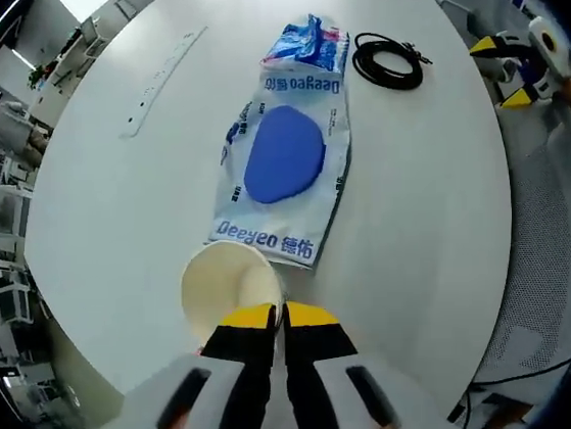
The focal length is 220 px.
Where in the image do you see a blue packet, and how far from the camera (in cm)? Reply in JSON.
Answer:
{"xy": [305, 47], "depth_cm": 22.4}

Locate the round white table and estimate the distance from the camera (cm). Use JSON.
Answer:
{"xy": [109, 231], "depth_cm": 23.7}

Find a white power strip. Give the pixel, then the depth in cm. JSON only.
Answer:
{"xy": [161, 81], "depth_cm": 27.8}

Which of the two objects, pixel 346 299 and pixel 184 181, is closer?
pixel 346 299

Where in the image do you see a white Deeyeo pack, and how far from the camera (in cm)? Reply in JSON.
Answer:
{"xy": [283, 164], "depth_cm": 20.5}

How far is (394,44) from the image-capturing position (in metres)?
0.219

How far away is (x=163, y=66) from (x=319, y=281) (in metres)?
0.441

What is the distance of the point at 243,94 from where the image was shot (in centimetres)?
24.4

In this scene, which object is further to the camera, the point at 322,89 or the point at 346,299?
the point at 322,89

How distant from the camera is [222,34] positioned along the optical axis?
11.23 inches

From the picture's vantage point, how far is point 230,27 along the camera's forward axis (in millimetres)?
288

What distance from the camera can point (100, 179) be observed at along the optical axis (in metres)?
0.258

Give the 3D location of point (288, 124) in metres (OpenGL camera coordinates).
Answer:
(0.004, 0.095, -0.214)

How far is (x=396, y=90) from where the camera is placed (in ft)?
0.720

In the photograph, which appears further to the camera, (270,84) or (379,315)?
(270,84)

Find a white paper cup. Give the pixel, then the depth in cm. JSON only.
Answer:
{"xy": [231, 287], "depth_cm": 12.7}

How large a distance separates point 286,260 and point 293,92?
18.4cm

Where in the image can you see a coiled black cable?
[387,59]

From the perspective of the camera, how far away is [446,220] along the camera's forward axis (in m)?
0.186

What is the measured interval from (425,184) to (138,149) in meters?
0.379

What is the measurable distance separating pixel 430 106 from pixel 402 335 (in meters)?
0.278

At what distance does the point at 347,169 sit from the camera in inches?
8.26

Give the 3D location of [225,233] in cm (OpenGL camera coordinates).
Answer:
(-5.5, -1.7, -19.1)
